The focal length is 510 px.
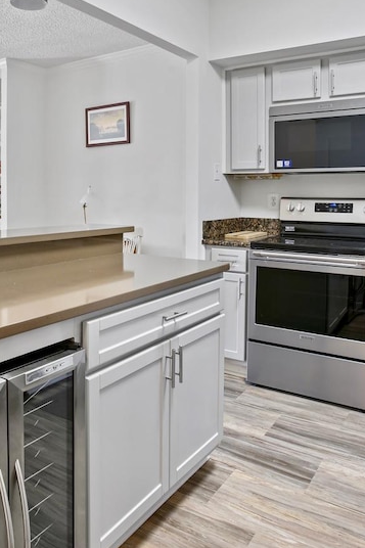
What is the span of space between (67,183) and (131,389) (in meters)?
3.57

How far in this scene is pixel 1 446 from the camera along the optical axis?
1.22 m

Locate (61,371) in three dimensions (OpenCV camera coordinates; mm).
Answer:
(-327, 257, 1382)

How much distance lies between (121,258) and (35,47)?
9.03 ft

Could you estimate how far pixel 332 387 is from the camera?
3166 millimetres

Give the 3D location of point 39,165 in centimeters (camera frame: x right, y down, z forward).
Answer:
(-148, -113, 504)

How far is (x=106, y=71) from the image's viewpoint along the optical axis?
4.48 meters

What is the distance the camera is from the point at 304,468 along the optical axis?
2482 millimetres

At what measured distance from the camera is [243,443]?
8.78 feet

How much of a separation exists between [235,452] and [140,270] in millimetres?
1065

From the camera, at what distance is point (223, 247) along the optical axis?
349 centimetres

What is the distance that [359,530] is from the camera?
209 cm

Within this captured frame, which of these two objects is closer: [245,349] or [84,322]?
[84,322]

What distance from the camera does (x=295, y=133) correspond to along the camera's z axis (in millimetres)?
3373

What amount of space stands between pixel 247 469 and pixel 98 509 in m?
1.01

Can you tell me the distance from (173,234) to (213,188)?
74cm

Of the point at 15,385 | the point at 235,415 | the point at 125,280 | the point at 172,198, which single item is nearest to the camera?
the point at 15,385

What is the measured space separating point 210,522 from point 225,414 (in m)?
0.94

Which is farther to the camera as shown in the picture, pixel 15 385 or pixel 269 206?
pixel 269 206

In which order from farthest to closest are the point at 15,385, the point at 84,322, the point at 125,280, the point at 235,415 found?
the point at 235,415, the point at 125,280, the point at 84,322, the point at 15,385

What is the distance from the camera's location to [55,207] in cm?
507

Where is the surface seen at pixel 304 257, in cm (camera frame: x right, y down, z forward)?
(73, -12, 315)
